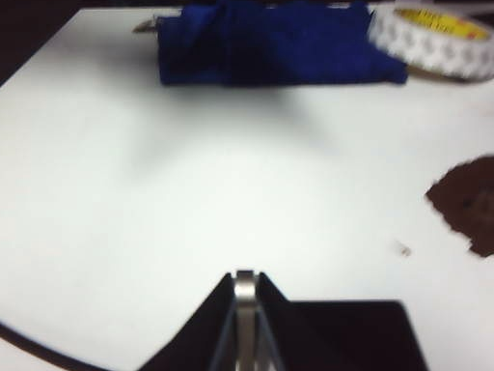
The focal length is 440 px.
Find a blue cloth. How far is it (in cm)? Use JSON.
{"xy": [230, 42], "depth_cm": 37.5}
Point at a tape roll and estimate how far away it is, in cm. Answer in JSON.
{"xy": [438, 41], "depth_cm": 33.2}
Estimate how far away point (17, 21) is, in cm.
273.9
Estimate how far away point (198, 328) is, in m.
0.07
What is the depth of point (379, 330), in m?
0.15
